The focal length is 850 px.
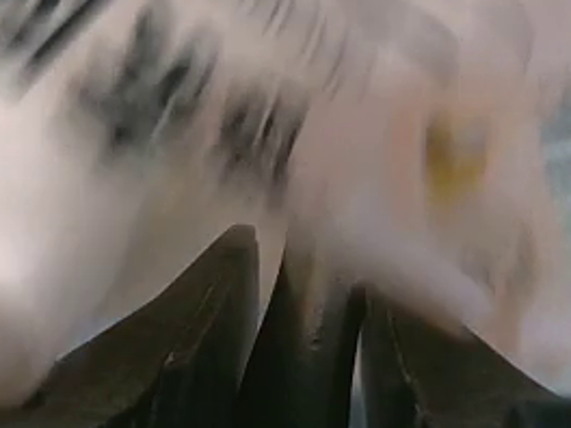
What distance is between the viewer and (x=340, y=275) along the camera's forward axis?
117 millimetres

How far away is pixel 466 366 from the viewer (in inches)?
3.38

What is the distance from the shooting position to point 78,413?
7.3 cm

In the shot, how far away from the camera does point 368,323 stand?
115 millimetres

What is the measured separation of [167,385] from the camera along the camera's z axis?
3.27 inches
